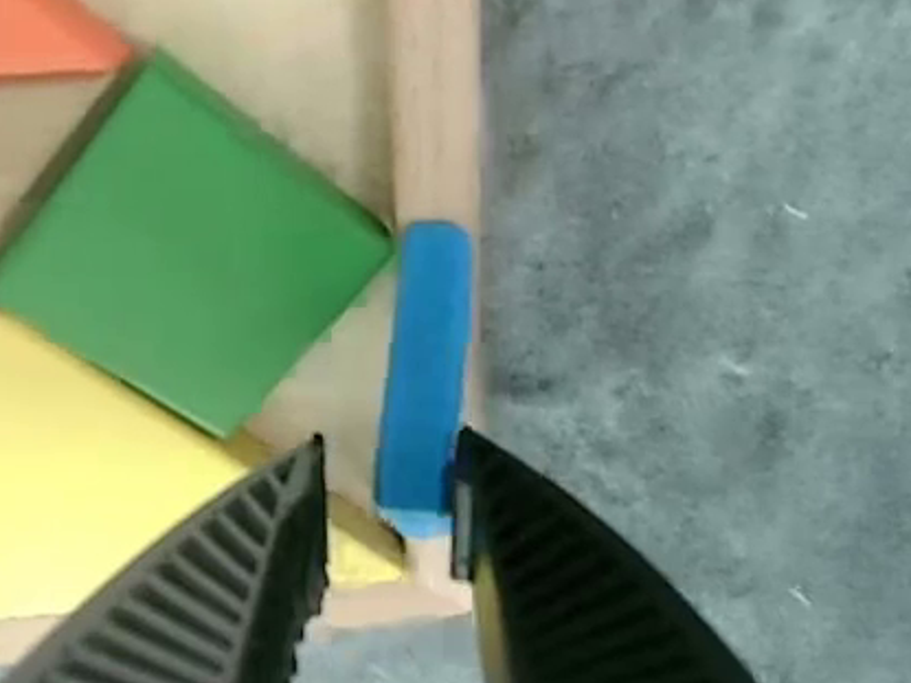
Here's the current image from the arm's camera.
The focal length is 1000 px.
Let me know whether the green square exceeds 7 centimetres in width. No.
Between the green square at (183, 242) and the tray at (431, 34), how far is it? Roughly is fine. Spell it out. Four centimetres.
